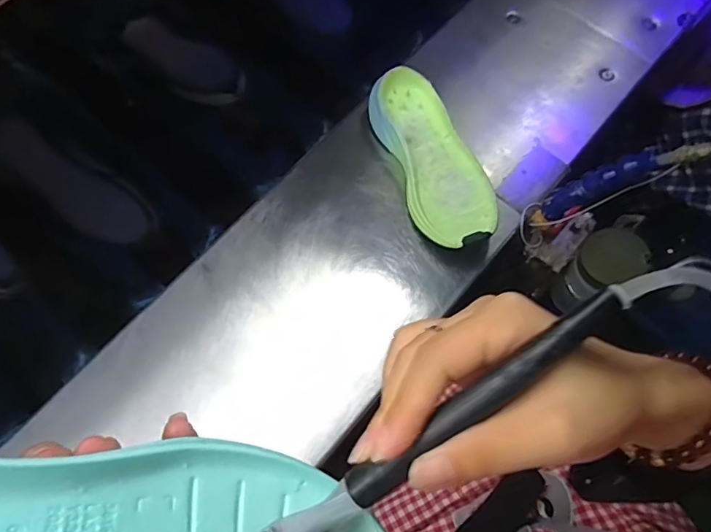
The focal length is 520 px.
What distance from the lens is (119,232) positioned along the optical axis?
59.3 cm

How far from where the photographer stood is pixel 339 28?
0.708m

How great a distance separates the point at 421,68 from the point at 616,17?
29.2cm

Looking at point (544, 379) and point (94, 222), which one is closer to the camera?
point (544, 379)

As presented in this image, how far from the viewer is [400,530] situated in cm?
39.0

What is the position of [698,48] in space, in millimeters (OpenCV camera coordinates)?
(604, -382, 897)

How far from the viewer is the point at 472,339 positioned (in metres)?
0.185

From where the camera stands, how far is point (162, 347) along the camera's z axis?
510 millimetres

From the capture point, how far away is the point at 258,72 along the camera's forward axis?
2.445 feet

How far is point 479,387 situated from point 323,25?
642 mm

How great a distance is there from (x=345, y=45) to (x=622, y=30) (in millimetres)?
369

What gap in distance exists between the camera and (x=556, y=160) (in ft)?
1.936

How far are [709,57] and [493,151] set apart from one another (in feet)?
1.901

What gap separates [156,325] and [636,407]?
44.5 cm

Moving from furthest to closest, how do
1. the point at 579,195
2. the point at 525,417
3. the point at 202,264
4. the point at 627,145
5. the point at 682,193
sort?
the point at 627,145
the point at 682,193
the point at 202,264
the point at 579,195
the point at 525,417

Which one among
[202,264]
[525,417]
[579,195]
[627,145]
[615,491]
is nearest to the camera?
[525,417]

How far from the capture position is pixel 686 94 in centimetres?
78.2

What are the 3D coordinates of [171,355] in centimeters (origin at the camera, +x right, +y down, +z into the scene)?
(-17.9, 8.7, 50.8)

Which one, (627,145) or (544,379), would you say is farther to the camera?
(627,145)

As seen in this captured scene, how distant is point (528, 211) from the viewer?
569 mm

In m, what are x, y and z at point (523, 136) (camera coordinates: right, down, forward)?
(0.199, -0.153, 0.608)

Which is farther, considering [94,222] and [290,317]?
[94,222]

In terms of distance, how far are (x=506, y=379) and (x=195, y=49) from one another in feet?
1.911
